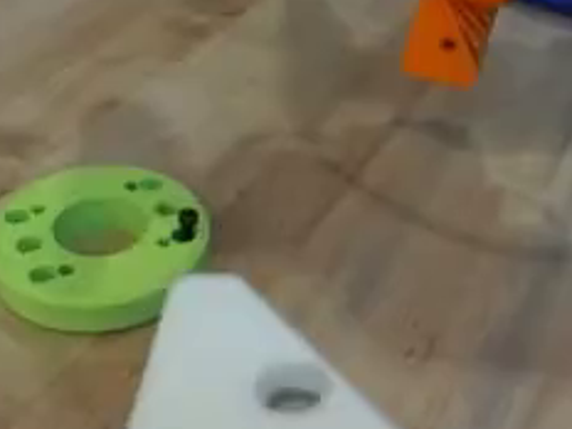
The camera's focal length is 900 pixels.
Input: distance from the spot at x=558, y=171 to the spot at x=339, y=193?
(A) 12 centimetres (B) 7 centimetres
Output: A
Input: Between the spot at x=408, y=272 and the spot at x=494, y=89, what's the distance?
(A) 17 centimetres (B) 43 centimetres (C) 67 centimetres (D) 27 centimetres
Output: A
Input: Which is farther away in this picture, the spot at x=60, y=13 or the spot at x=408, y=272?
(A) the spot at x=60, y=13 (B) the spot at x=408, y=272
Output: A
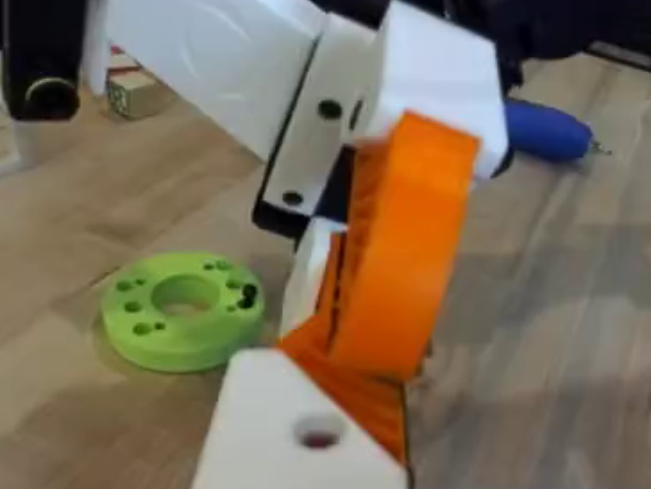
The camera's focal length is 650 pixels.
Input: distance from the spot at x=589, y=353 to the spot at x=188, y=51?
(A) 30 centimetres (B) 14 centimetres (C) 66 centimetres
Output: A
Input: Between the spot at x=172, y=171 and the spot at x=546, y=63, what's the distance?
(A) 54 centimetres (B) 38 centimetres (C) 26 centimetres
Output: A
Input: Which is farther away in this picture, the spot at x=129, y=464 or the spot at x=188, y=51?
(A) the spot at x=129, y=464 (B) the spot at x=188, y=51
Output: A
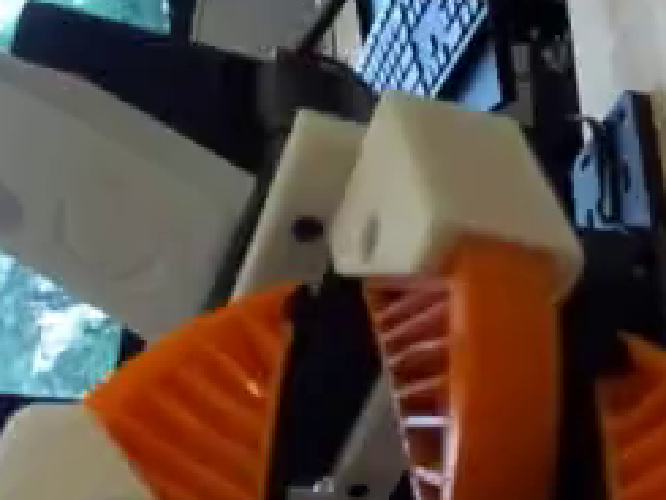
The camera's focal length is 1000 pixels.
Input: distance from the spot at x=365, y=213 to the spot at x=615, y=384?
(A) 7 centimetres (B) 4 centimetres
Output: A
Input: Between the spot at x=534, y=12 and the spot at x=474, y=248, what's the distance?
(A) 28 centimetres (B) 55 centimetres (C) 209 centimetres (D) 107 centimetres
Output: B
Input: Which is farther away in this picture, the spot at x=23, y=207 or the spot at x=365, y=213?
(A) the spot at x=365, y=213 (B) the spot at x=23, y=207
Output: B
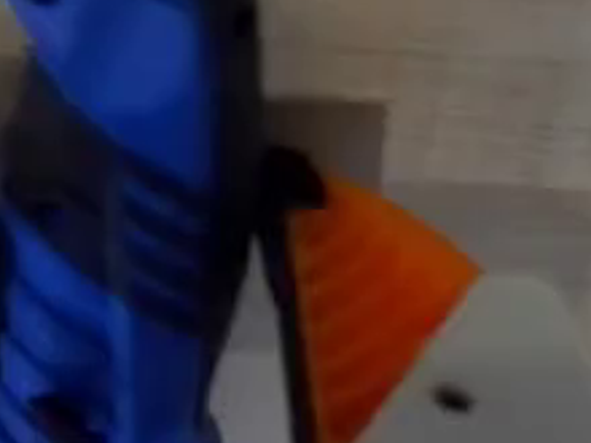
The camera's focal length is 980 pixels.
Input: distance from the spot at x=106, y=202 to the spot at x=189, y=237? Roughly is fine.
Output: 2 centimetres.
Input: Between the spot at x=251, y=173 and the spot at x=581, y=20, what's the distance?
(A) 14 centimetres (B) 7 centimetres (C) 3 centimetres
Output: B
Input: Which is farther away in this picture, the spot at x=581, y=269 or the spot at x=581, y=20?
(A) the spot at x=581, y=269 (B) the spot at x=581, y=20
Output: A
